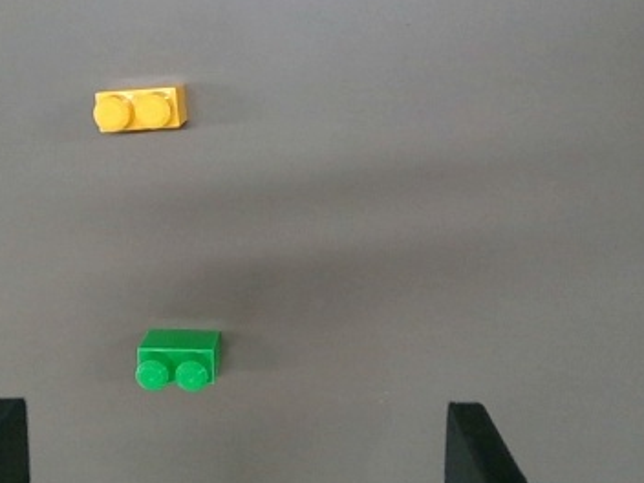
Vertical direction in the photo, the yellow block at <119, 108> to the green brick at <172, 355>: down.
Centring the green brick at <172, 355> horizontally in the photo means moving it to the right.
